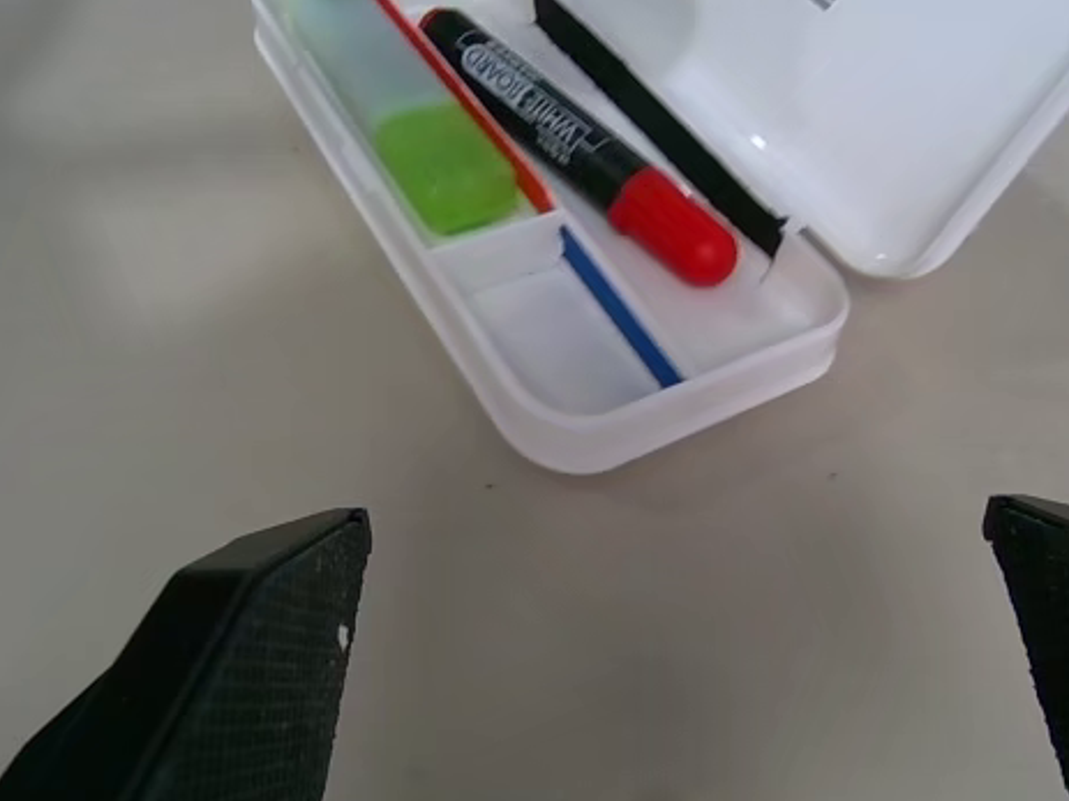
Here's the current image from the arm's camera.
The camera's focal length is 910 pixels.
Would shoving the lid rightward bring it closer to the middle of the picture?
no

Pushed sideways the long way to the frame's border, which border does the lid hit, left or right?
left

